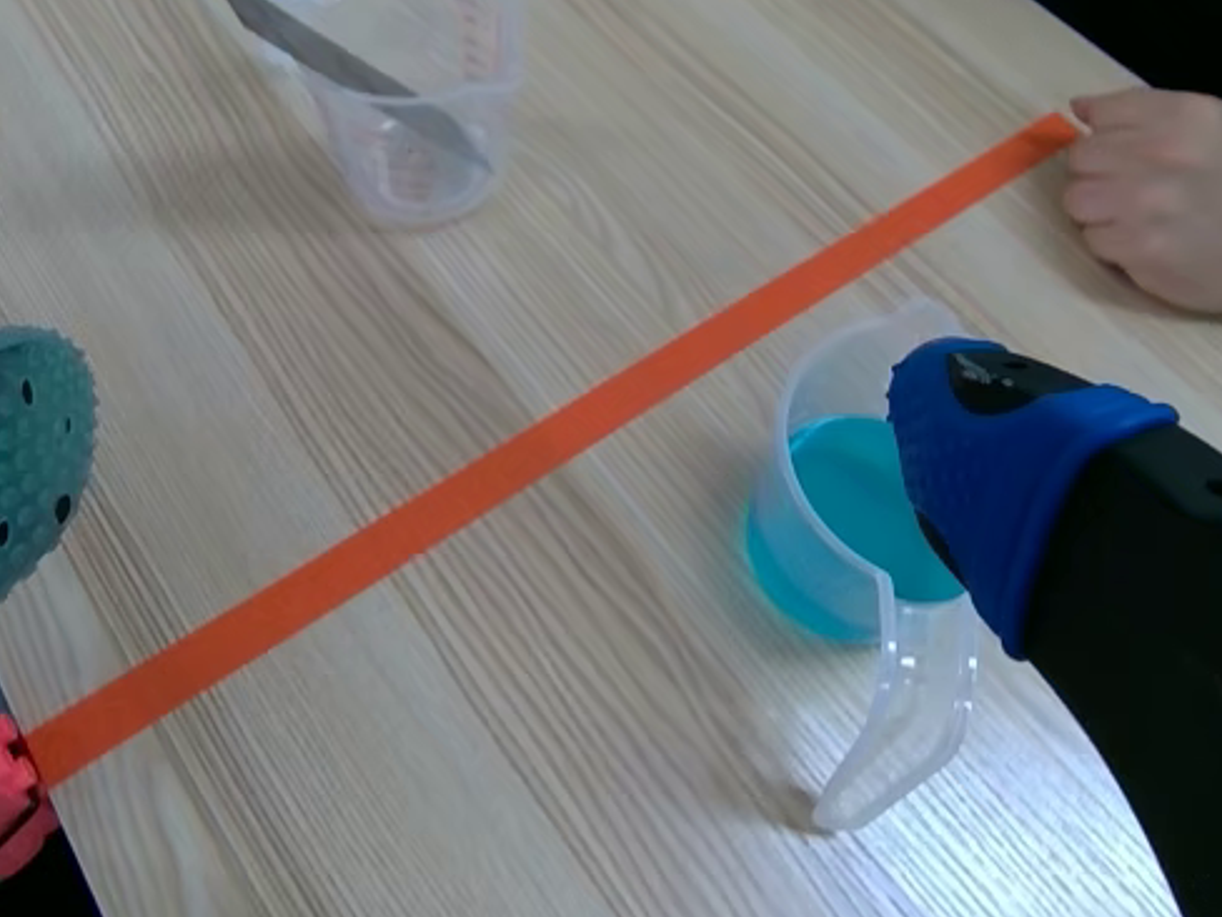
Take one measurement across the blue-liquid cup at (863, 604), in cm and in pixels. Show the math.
Actual size ≈ 14.8 cm
Opposite edges: (847, 328), (876, 816)
Size in pixels = sqrt((876 - 847)^2 + (816 - 328)^2) = 489 px
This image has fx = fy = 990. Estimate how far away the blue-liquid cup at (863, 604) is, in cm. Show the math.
Depth = focal length * actual size / size in pixels = 990 * 14.8 / 489 = 30.0 cm
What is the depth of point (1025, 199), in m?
0.476
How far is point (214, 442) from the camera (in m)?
0.371
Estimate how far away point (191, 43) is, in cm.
48.1
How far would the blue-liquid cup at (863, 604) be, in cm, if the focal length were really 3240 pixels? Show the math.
Depth = focal length * actual size / size in pixels = 3240 * 14.8 / 489 = 98.1 cm
